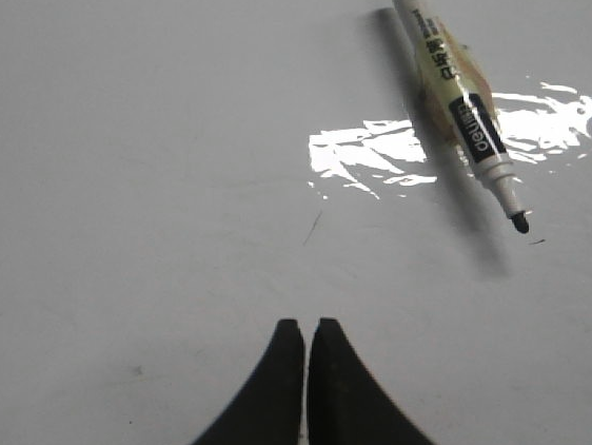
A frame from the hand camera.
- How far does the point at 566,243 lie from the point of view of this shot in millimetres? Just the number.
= 211
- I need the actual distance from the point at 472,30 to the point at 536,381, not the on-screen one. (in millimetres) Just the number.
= 163
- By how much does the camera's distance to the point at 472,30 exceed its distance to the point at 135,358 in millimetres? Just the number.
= 51
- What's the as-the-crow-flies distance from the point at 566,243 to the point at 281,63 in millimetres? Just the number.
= 148
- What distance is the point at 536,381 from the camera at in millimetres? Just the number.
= 189
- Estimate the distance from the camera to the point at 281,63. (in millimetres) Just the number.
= 246
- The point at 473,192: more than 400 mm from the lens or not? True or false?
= False
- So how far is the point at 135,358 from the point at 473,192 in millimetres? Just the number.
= 152
